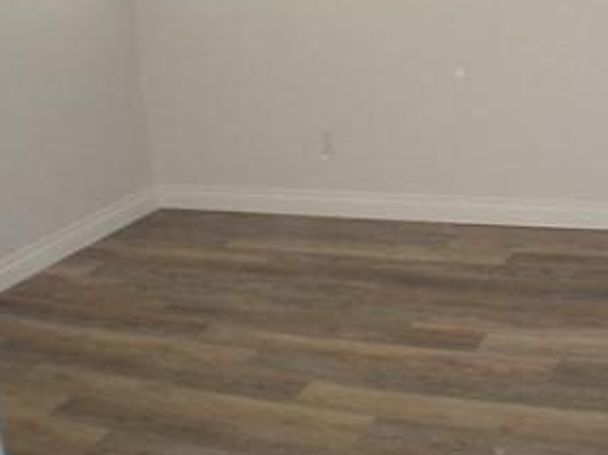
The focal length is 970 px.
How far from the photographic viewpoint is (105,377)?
3.09 meters

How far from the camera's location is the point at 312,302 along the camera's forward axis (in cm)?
347

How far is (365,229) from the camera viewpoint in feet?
13.8

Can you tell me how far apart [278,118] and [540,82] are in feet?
4.06

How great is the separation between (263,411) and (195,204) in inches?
84.2

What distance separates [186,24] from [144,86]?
0.39m

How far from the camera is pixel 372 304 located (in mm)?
3384

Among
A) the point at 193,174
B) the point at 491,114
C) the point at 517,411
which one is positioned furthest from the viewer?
the point at 193,174

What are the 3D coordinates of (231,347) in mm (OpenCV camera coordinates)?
(-222, 374, 3188)

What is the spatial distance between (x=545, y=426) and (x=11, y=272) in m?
2.34

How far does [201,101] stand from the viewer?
4.57 m

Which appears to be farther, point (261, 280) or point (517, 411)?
point (261, 280)

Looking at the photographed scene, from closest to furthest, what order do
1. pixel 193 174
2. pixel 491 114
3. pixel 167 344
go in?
1. pixel 167 344
2. pixel 491 114
3. pixel 193 174

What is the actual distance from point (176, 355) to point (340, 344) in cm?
52

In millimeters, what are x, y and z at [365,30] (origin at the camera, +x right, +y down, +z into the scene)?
(261, -836, 4094)

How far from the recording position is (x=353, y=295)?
11.4ft

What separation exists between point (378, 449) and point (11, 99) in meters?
2.26

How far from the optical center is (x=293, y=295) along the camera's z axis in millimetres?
3550

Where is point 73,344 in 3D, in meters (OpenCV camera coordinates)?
(-0.74, 0.38, 3.37)

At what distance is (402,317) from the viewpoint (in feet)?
10.6

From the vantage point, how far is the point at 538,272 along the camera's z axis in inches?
137

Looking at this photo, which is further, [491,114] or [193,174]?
[193,174]

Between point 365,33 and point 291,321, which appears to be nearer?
point 291,321
